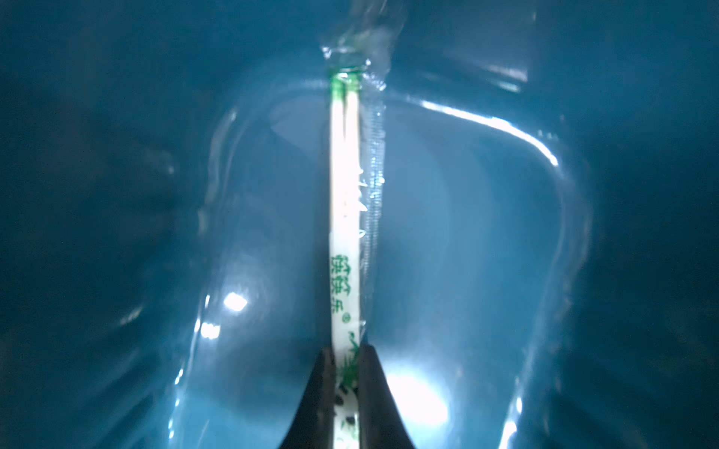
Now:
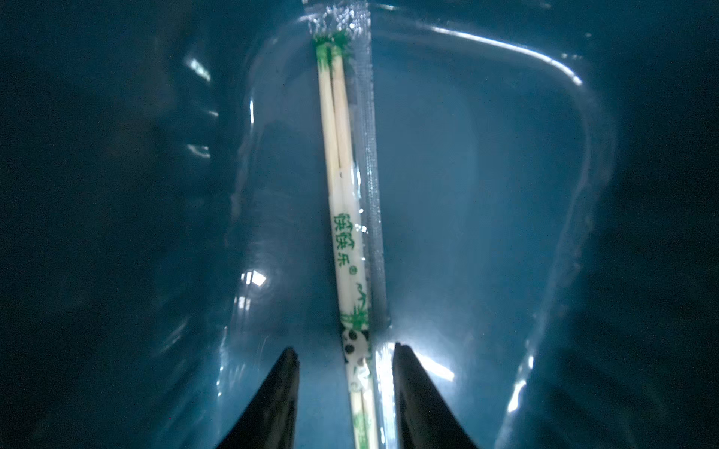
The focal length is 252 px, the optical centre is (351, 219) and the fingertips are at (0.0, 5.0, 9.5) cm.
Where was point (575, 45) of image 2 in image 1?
[550, 125]
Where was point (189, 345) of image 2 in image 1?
[137, 379]
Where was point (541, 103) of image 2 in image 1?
[519, 173]
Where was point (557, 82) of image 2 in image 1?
[533, 155]
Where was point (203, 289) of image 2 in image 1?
[159, 314]
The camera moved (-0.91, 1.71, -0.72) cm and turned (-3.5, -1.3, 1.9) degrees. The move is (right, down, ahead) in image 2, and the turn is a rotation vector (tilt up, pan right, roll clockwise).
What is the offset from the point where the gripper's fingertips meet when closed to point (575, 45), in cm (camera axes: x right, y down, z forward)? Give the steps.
Same point in image 1: (550, 125)
Lens distortion: small, but non-square pixels can throw off triangulation
Depth by eye ≈ 8.2 cm
Right of the camera ≈ 7.4 cm
Down from the camera ≈ -5.4 cm
From the fingertips = (right, down, depth) - fingertips = (7.4, -5.4, 8.2) - (0.0, 5.0, 9.5) = (7.4, -10.4, -1.3) cm
Between the fingers? no
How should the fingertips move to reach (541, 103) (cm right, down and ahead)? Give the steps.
Same point in image 1: (519, 173)
Lens distortion: small, but non-square pixels can throw off triangulation
Depth by eye ≈ 9.2 cm
Right of the camera ≈ 7.0 cm
Down from the camera ≈ -4.0 cm
From the fingertips = (right, down, depth) - fingertips = (7.0, -4.0, 9.2) - (0.0, 5.0, 9.5) = (7.0, -9.0, -0.3) cm
Between the fingers? no
